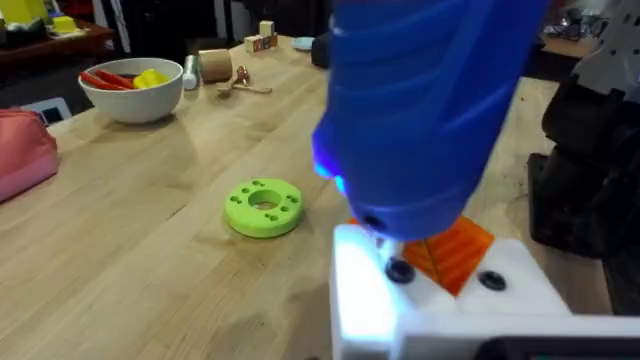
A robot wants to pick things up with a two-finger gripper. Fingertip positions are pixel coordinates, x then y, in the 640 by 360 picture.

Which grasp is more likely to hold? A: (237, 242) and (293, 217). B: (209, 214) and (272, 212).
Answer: B

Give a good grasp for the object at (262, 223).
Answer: [[218, 237], [268, 208]]

